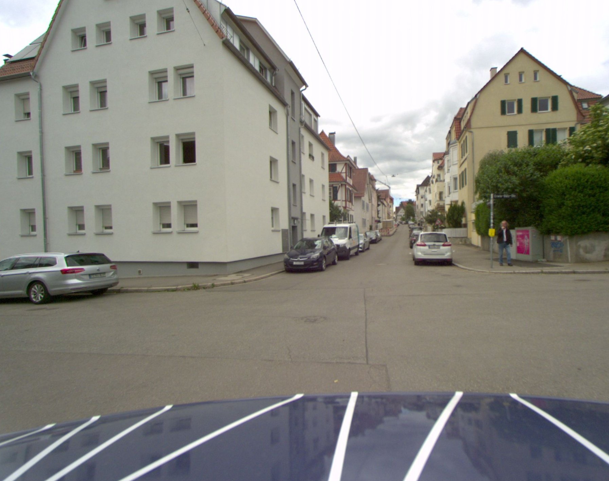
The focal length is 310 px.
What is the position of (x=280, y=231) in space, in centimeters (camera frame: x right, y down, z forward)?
(-123, -52, 1823)

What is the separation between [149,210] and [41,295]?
17.9 ft

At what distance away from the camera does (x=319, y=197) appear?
84.3 feet

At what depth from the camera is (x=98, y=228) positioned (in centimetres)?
1611

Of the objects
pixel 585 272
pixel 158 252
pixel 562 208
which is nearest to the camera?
pixel 585 272

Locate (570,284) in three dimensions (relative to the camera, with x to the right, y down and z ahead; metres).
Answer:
(7.19, 1.19, 7.30)

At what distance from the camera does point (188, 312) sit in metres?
8.00

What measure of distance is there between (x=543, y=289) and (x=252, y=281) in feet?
30.9

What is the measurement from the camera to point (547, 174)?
36.5 ft

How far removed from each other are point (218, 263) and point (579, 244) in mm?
13829

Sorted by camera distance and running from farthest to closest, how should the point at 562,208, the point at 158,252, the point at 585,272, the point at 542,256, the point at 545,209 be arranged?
the point at 158,252 → the point at 542,256 → the point at 545,209 → the point at 562,208 → the point at 585,272

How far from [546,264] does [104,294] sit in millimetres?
15868

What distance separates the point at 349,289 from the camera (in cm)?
906

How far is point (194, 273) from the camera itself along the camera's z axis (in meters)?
13.9

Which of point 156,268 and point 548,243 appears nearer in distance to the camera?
point 548,243

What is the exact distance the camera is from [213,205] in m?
13.3

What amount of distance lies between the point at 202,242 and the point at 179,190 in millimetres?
2408

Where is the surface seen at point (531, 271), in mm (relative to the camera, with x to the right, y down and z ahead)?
(7663, 1066, 9337)

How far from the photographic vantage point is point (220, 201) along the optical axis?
13204mm

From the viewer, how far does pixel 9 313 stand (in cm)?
974

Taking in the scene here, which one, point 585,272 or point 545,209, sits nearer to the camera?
point 585,272

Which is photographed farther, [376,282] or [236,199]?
[236,199]

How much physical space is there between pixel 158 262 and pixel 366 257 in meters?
11.9
